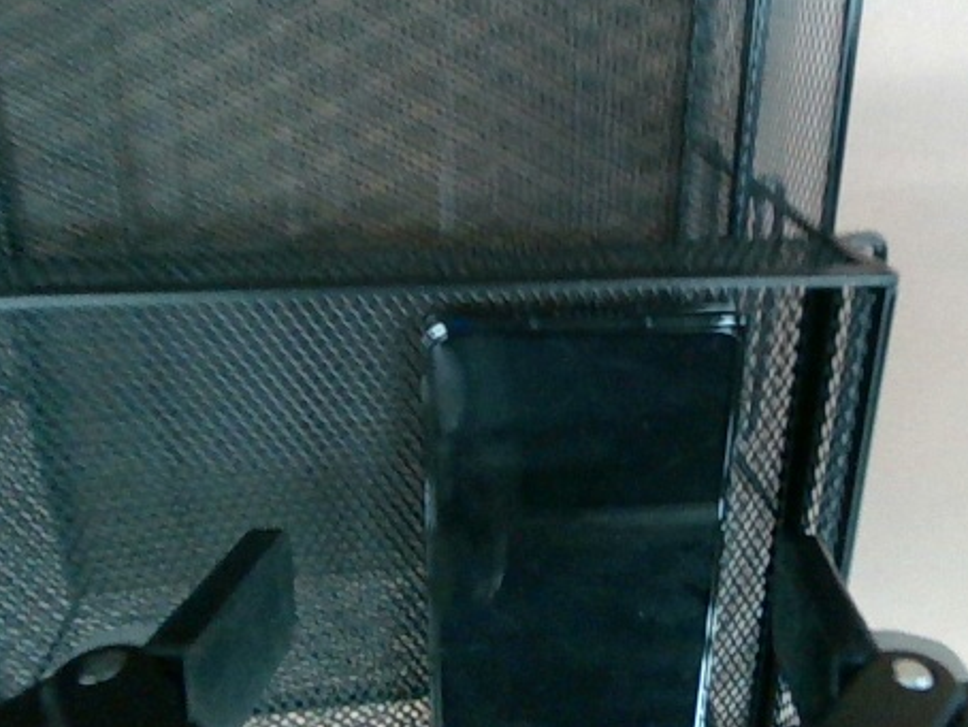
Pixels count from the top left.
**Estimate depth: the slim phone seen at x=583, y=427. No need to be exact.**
19 cm.

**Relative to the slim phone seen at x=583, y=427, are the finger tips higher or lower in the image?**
Lower.

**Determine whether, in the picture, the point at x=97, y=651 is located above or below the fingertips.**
Below.

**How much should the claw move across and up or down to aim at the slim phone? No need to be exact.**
Right: 1 cm; up: 2 cm.

